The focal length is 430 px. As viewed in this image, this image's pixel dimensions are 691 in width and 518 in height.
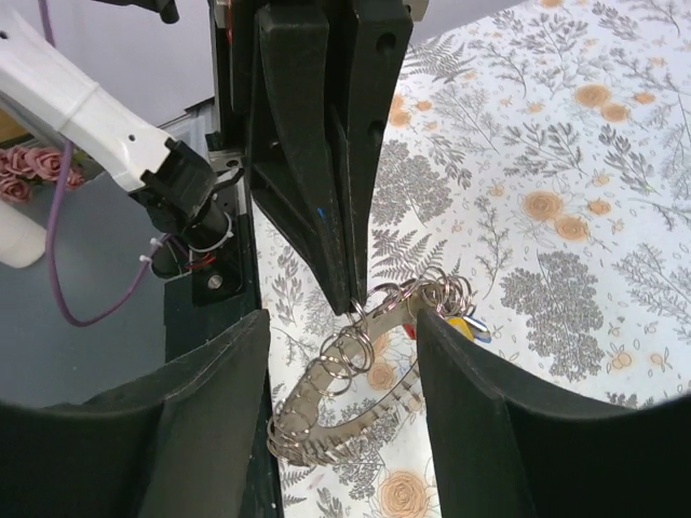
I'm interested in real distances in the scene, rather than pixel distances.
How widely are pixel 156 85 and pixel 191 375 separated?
76.4 centimetres

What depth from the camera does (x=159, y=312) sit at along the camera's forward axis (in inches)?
21.27

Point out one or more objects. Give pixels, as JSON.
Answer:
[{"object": "keyring", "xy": [344, 373]}]

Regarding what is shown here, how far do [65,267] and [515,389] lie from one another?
0.730m

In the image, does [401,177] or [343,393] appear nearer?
[343,393]

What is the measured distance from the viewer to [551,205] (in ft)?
1.506

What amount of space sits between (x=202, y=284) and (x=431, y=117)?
0.379 meters

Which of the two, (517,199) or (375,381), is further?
(517,199)

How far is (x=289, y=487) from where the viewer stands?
15.15 inches

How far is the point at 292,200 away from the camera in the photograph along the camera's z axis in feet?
0.617

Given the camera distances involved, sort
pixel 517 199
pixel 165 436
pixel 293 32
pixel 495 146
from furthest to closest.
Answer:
pixel 495 146
pixel 517 199
pixel 293 32
pixel 165 436

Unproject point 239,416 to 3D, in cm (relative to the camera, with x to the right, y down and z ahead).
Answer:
(-2.7, 3.8, 10.7)

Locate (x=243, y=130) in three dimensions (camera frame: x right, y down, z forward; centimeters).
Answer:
(-4.8, -6.3, 19.9)

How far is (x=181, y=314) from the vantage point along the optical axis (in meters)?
0.527

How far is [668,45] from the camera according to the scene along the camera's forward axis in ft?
1.741

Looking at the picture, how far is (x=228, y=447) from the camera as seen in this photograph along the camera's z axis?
3.84 inches

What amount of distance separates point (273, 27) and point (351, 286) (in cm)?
10.4

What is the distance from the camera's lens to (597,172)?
46.5cm
